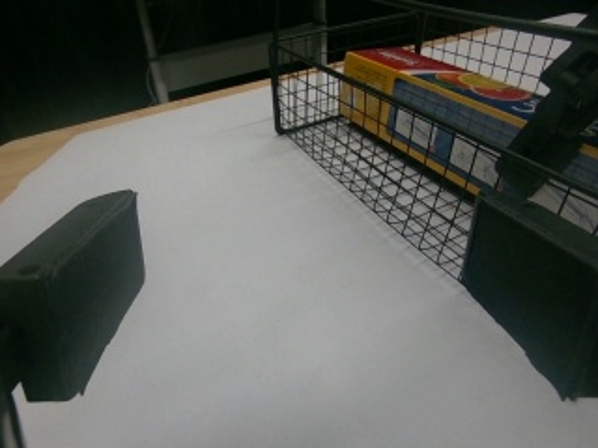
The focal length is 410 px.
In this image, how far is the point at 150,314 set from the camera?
19.7 centimetres

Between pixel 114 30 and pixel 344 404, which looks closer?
pixel 344 404

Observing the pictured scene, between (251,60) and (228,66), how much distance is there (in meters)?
0.099

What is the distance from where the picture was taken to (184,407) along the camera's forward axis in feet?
0.521

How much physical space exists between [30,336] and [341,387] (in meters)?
0.127

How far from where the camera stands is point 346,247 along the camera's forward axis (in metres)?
0.234

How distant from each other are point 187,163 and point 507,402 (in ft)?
0.855

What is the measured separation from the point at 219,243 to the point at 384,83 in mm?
163

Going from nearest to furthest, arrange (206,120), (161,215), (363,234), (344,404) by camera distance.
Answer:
(344,404) < (363,234) < (161,215) < (206,120)

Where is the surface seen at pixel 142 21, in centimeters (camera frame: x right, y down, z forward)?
(-54.0, -70.3, 136.4)

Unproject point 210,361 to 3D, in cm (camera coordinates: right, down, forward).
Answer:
(-3.9, 6.0, 17.5)

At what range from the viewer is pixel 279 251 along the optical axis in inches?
9.16

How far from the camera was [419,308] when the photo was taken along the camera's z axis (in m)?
0.197

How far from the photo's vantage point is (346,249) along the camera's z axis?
232mm

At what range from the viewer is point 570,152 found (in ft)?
0.633

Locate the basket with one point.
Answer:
(369, 148)

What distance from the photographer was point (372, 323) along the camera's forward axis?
19.0 cm

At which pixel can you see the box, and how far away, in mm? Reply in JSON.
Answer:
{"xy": [443, 103], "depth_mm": 250}

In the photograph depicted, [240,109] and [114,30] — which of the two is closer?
[240,109]
